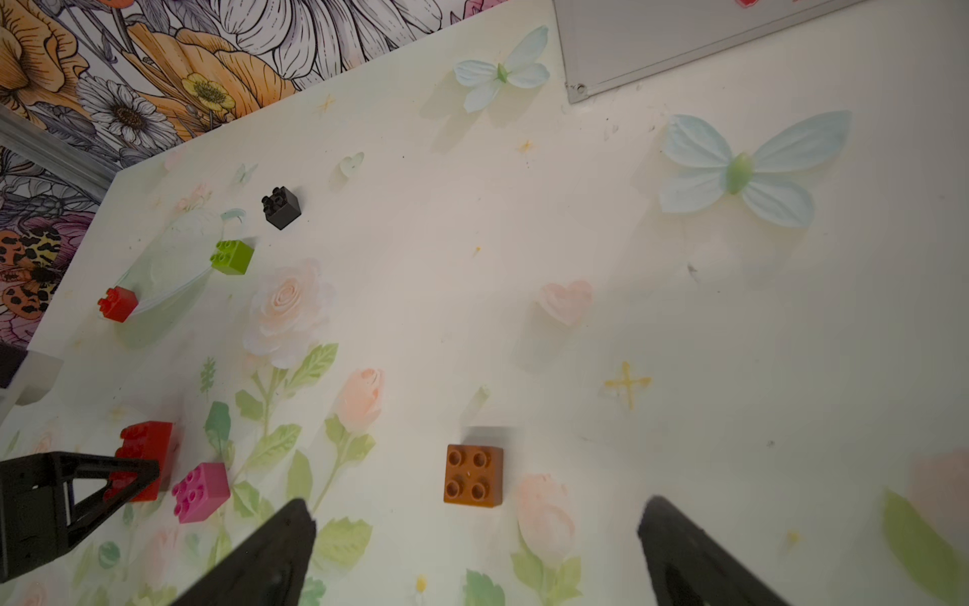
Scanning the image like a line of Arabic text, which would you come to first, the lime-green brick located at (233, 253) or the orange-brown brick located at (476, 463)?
the orange-brown brick
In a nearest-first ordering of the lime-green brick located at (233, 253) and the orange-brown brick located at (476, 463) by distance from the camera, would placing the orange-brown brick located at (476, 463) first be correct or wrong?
correct
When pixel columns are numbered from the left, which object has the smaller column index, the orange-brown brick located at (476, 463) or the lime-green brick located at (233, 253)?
the lime-green brick
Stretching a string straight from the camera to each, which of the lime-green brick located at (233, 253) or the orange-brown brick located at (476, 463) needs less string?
the orange-brown brick
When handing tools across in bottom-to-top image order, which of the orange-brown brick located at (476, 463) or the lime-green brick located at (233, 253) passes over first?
the orange-brown brick
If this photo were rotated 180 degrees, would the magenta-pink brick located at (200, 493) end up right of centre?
yes
